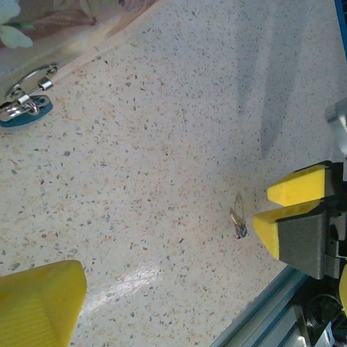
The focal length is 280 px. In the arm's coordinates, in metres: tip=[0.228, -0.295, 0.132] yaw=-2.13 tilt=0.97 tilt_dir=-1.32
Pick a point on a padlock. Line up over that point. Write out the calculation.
Padlock: at (24, 109)
Spot straight below the gripper: (79, 248)
Offset right in the picture ≈ -0.048 m
Offset up in the picture ≈ 0.062 m
Picture right, in the arm's axes = (cos(yaw), sin(yaw)) = (cos(-2.13), sin(-2.13)) = (-0.531, -0.848)
Picture up, in the arm's axes = (-sin(yaw), cos(yaw)) = (0.848, -0.531)
Move = offset right × picture right + offset up × picture up = -0.048 × (-0.531, -0.848) + 0.062 × (0.848, -0.531) = (0.078, 0.008) m
Target = tip + move = (0.228, -0.295) + (0.078, 0.008) = (0.306, -0.287) m
Length of the move = √(0.078² + 0.008²) = 0.078 m
Lined up before the move (within 0.02 m)? 0.078 ≥ 0.02, so no
